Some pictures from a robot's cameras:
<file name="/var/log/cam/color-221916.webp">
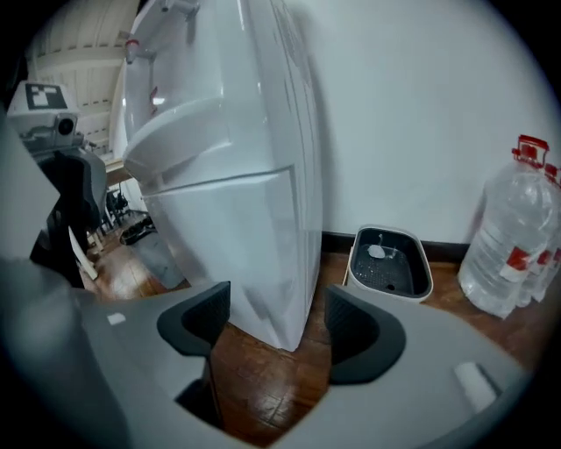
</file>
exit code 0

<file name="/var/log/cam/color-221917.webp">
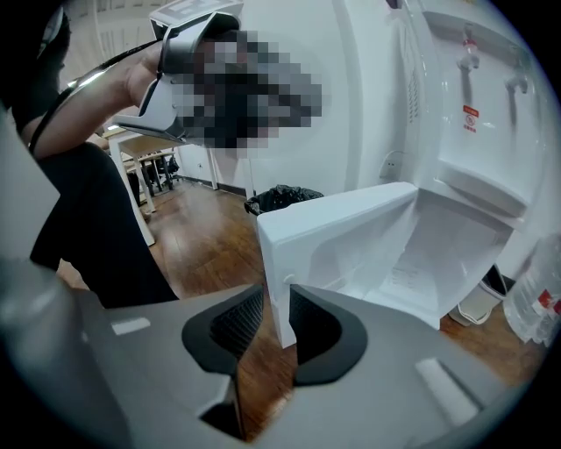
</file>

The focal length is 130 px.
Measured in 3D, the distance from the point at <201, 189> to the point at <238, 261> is 1670mm.
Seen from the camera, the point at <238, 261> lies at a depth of 559mm.
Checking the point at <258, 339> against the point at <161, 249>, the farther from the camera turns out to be the point at <161, 249>.
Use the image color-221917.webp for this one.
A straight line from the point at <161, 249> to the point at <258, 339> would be 768mm long.
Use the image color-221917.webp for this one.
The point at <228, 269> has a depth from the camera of 522mm.
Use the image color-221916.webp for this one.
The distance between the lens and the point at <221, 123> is 68mm.
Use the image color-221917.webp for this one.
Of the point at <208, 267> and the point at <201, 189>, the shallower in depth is the point at <208, 267>.
